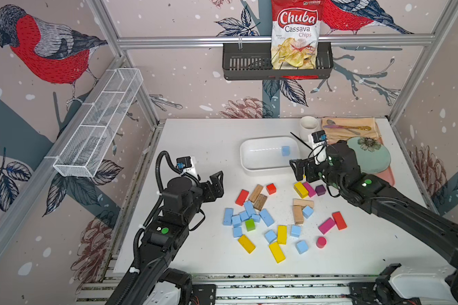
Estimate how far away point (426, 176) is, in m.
1.031
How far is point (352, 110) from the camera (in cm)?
123.8
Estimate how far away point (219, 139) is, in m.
1.144
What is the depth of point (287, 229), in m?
0.879
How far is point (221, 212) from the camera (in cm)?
92.4
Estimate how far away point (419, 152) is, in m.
1.070
